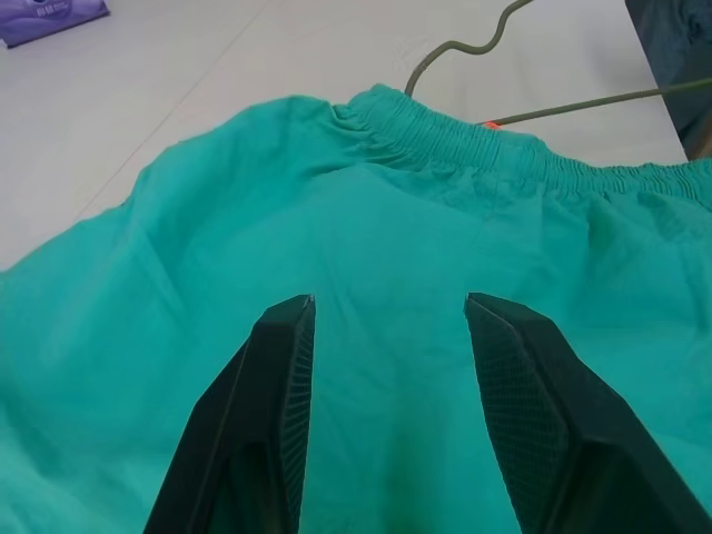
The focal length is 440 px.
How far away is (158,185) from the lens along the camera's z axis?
0.215 metres

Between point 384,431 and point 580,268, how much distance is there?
0.110m

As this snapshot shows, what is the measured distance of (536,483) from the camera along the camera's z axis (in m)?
0.068

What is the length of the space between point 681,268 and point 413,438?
126 millimetres

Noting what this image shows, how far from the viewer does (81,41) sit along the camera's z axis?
465 millimetres

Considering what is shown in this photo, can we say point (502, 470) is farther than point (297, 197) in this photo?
No

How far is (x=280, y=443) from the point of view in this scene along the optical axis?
0.206 ft

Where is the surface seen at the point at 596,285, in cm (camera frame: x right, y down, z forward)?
(9.9, 0.8, 17.9)

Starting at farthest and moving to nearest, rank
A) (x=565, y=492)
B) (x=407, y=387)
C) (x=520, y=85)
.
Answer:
(x=520, y=85) > (x=407, y=387) > (x=565, y=492)

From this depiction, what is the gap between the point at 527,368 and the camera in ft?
0.229

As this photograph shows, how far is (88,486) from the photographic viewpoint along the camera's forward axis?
0.479ft

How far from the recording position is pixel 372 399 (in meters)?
0.152

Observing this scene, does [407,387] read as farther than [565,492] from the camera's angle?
Yes

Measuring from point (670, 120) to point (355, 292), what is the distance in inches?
10.08

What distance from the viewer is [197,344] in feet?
0.610

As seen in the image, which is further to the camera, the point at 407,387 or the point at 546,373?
the point at 407,387

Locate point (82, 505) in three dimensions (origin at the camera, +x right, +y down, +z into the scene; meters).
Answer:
(-0.090, 0.079, 0.141)

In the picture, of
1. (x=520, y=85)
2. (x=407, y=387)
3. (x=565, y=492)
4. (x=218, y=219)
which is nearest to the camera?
(x=565, y=492)

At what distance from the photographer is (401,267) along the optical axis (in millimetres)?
184

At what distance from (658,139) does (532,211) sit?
141mm

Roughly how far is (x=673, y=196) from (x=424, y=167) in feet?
0.396

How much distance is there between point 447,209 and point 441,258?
3.1 cm

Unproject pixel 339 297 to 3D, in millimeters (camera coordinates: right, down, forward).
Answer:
(-7, 13, 182)
